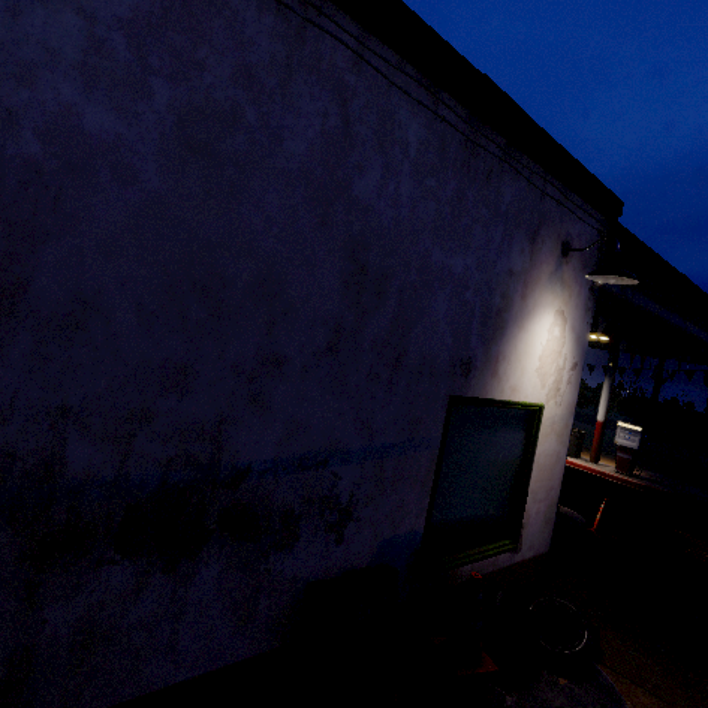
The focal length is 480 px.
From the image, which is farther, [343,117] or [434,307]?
[434,307]

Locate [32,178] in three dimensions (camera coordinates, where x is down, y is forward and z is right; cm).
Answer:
(-73, 186, -133)

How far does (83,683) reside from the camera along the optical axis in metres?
2.42

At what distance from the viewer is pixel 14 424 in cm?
199

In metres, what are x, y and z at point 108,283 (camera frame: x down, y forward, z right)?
(-0.33, 2.14, -1.14)

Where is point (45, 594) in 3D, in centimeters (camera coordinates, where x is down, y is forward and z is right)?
(110, 222, -142)

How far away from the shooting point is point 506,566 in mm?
5374

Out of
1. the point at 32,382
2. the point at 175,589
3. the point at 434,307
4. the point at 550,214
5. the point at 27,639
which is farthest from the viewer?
the point at 550,214

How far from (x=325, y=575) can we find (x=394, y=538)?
0.71m

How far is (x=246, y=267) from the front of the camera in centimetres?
261

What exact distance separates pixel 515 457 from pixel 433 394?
180cm

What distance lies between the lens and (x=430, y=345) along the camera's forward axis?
3.86 meters

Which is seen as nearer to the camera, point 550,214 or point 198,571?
point 198,571

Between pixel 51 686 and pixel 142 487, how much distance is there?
97cm

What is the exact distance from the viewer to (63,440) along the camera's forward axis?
214 cm

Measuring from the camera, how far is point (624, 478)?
14.9m

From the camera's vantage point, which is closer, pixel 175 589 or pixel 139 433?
pixel 139 433

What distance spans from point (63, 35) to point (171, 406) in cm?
174

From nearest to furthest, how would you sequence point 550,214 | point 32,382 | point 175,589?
point 32,382
point 175,589
point 550,214

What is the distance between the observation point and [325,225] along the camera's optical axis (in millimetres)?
2934

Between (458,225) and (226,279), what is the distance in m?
2.12

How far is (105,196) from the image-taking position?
6.75ft

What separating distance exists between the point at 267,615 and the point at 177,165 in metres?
2.77
